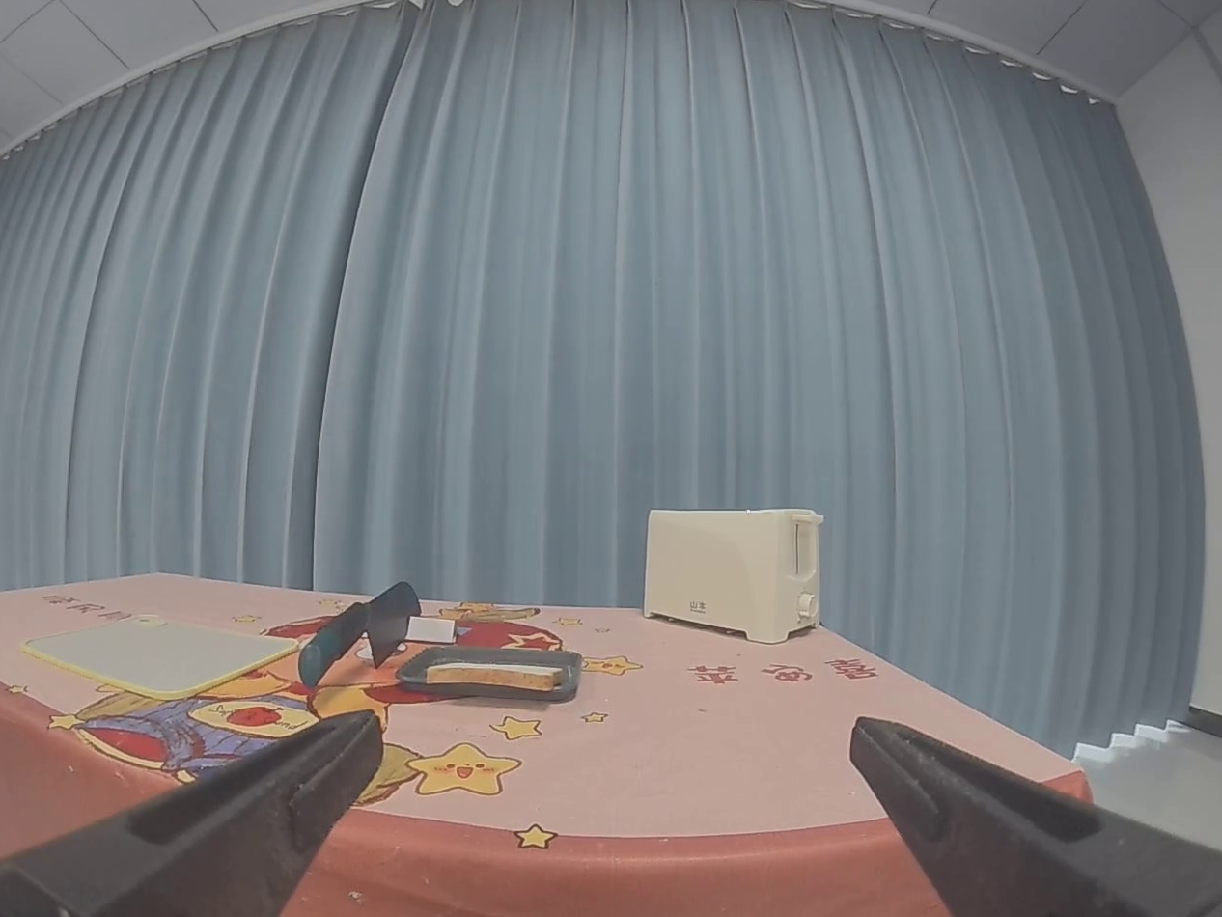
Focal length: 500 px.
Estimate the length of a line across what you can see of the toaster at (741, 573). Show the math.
Physical size ~ 23.1 cm
Opposite edges: (646, 570), (818, 577)
Size in pixels = sqrt((818 - 646)**2 + (577 - 570)**2) = 172 px
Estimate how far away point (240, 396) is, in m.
1.266
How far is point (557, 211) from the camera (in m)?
1.296
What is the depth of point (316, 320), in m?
1.261
